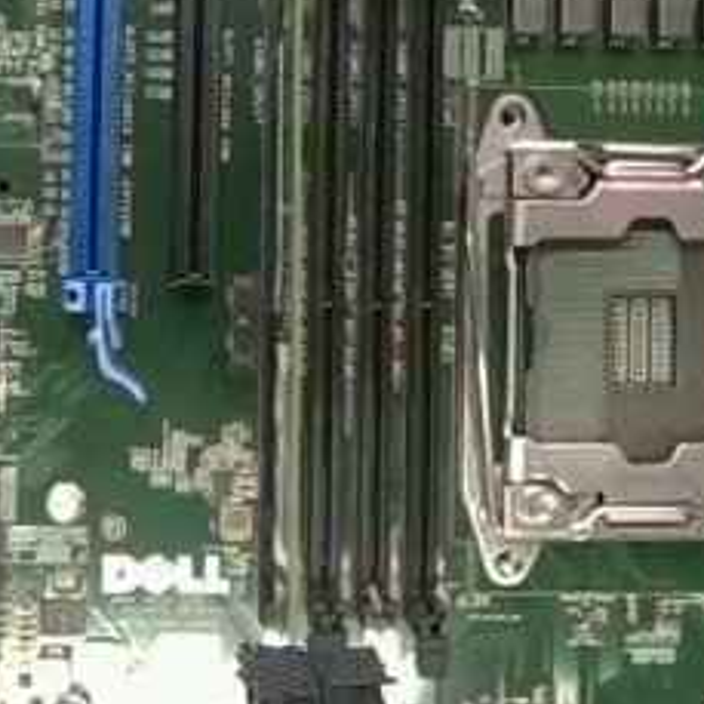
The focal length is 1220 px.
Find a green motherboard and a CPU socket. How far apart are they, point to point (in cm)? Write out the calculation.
Green motherboard: at (207, 453), depth ≈ 25.6 cm
CPU socket: at (650, 404), depth ≈ 25.8 cm
Gap across the image ≈ 9.5 cm
Depth gap = 25.8 - 25.6 = 0.2 cm
Straight-line distance = √(gap across the image² + depth gap²) = √(9.5² + 0.2²) = 9.5 cm
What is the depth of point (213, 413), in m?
0.26
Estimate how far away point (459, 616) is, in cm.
25.8
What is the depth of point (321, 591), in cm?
25.3
